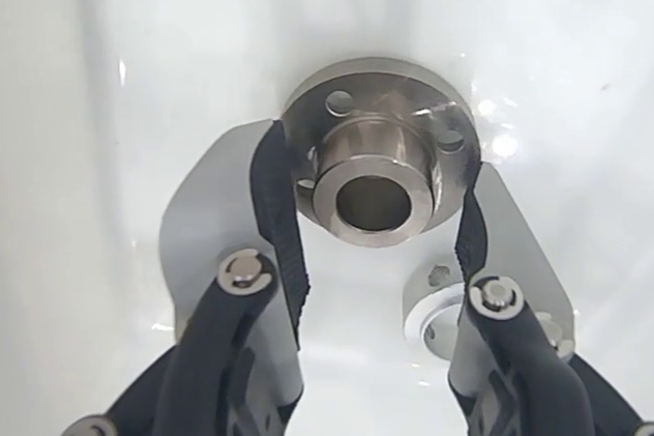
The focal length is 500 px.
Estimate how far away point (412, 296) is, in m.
0.167
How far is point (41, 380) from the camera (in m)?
0.216
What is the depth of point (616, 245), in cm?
16.1
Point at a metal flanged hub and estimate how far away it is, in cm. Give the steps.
Position in the image: (384, 140)
Endpoints: (367, 58), (400, 241)
Size in the image = sqrt((400 - 367)^2 + (241 - 58)^2) = 186 px
Physical size: about 4.6 cm
Depth = focal length * physical size / size in the image = 500 * 4.6 / 186 = 12.4 cm
